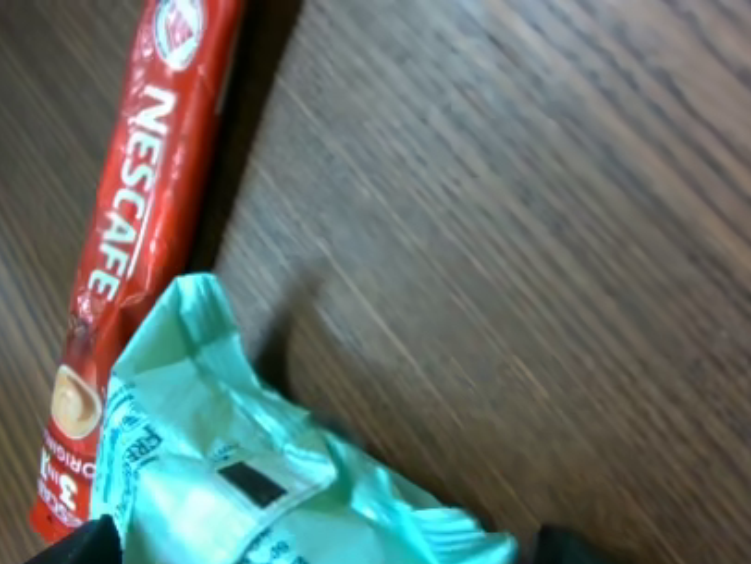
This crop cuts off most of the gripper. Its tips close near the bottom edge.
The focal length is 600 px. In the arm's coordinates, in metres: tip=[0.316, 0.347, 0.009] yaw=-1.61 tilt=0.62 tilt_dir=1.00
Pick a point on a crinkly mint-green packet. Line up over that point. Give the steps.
Crinkly mint-green packet: pixel (295, 537)
Where the gripper would land: (326, 550)
Gap right in the picture ≈ 0.001 m
Gap up in the picture ≈ 0.007 m
Picture right, in the arm's axes = (cos(yaw), sin(yaw)) = (cos(-1.61), sin(-1.61)) = (-0.039, -0.999)
Picture up, in the arm's axes = (-sin(yaw), cos(yaw)) = (0.999, -0.039)
Move = gap right * picture right + gap up * picture up = 0.001 * (-0.039, -0.999) + 0.007 * (0.999, -0.039) = (0.007, -0.001) m
Goal = tip + move = (0.316, 0.347) + (0.007, -0.001) = (0.323, 0.346) m
Distance to move = sqrt(0.007^2 + (-0.001)^2) = 0.007 m
Lined up before moving (within 0.02 m)? 0.007 < 0.02, so yes
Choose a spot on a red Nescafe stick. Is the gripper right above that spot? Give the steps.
Red Nescafe stick: pixel (141, 241)
Where the gripper would land: (326, 550)
Gap right in the picture ≈ -0.053 m
Gap up in the picture ≈ 0.049 m
Picture right, in the arm's axes = (cos(yaw), sin(yaw)) = (cos(-1.61), sin(-1.61)) = (-0.039, -0.999)
Picture up, in the arm's axes = (-sin(yaw), cos(yaw)) = (0.999, -0.039)
Move = gap right * picture right + gap up * picture up = -0.053 * (-0.039, -0.999) + 0.049 * (0.999, -0.039) = (0.051, 0.051) m
Goal = tip + move = (0.316, 0.347) + (0.051, 0.051) = (0.367, 0.398) m
Distance to move = sqrt(0.051^2 + 0.051^2) = 0.072 m
Lined up (within 0.02 m)? 0.072 >= 0.02, so no
